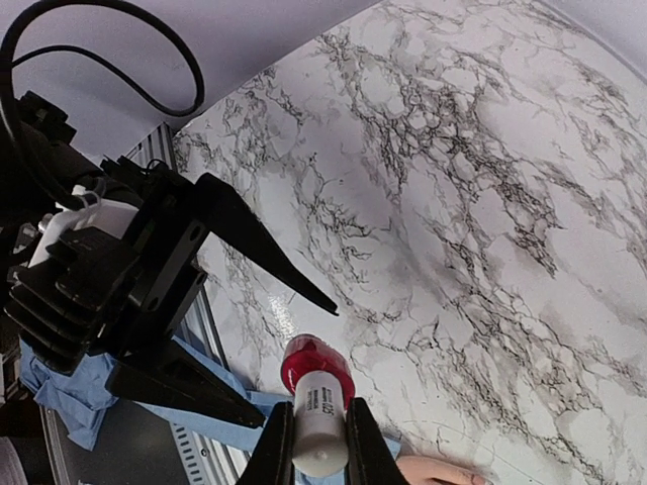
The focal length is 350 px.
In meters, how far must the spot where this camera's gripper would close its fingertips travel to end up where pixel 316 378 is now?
0.020

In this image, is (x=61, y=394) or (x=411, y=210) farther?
(x=61, y=394)

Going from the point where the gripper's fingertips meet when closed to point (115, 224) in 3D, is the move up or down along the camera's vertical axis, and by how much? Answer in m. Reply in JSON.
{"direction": "up", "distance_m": 0.060}

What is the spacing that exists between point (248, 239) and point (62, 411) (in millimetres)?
674

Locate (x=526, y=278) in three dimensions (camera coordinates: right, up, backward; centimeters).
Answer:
(21.8, -3.9, -31.5)

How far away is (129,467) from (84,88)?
0.671 m

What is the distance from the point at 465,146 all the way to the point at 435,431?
326mm

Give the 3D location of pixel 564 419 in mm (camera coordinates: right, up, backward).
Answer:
(245, -176, -250)

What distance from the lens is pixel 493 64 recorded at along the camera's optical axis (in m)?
0.409

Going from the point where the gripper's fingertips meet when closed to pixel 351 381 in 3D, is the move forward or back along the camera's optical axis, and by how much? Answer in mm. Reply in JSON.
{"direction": "forward", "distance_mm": 34}

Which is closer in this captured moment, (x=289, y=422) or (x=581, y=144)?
(x=289, y=422)

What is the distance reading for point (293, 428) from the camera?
7.9cm

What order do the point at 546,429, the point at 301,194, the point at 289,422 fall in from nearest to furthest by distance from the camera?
the point at 289,422 < the point at 546,429 < the point at 301,194

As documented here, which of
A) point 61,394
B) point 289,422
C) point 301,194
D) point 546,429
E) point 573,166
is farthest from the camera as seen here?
point 61,394

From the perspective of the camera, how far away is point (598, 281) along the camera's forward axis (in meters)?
0.279

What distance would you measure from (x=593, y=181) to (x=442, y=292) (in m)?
0.228

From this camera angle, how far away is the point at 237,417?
0.521 feet

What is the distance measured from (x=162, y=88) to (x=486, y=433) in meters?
0.740

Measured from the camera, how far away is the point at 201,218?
5.93 inches

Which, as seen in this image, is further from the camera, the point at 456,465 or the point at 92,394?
the point at 92,394

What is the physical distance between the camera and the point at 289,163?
0.485 metres

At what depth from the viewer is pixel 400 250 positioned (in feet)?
1.249

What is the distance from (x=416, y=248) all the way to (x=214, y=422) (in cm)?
29.6

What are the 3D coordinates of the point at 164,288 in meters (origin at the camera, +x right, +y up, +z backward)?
(-0.073, -0.023, -0.158)

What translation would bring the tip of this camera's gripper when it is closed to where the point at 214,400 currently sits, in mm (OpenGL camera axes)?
(-53, -31, -69)

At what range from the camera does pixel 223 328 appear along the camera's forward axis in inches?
17.14

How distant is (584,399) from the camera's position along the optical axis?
0.813ft
